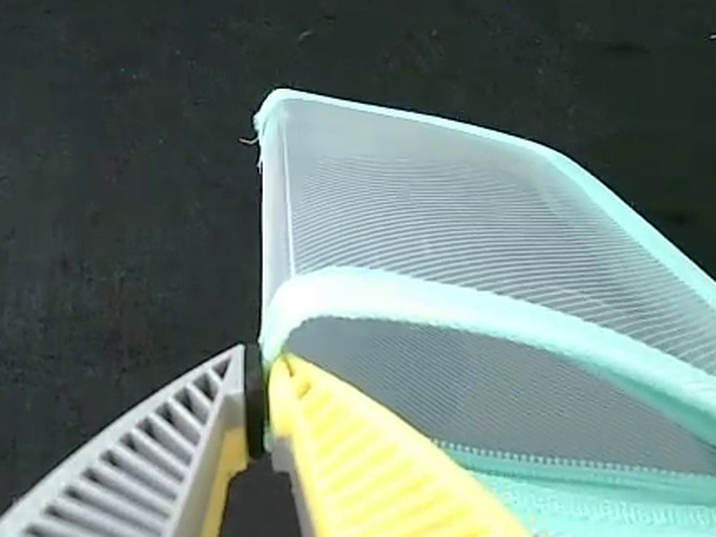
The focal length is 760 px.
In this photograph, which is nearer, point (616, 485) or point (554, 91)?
point (616, 485)

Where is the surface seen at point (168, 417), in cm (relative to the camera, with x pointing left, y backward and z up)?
(2.9, -11.4, -2.3)

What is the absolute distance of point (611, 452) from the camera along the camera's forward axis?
0.182m

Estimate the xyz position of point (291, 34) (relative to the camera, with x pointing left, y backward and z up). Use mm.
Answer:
(31, -355, 111)

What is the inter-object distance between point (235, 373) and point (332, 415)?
0.022 m

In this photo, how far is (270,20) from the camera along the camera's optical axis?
14.06 inches

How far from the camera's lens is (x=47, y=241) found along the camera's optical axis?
0.303 m

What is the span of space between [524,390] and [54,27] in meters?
0.281

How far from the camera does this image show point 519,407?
18.9 cm

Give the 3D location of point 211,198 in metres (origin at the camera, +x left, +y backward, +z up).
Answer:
(0.061, -0.314, 0.029)

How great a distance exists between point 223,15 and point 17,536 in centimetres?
31.1

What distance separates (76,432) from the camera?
0.274m

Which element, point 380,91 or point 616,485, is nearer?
point 616,485

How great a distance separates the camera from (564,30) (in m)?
0.366

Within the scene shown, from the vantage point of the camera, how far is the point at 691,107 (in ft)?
1.150

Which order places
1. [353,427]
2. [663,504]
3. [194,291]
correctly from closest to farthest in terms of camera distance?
[353,427], [663,504], [194,291]

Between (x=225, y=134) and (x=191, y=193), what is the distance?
0.032 m

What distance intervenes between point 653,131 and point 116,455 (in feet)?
0.993

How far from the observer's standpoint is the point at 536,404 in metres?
0.190

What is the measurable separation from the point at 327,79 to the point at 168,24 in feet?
0.268

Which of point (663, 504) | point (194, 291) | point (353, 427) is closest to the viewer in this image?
point (353, 427)

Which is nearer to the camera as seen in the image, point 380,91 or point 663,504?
point 663,504

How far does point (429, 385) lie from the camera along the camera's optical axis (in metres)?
0.189
